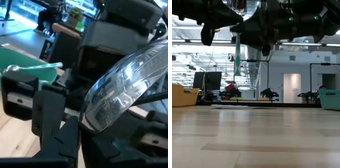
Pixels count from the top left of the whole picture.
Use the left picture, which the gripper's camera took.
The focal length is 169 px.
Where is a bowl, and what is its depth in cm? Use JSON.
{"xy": [85, 120], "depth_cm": 8.2}
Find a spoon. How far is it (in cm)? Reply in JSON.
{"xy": [37, 67], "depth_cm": 54.1}
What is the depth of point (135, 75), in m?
0.078
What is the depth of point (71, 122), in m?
0.095
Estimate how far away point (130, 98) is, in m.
0.077
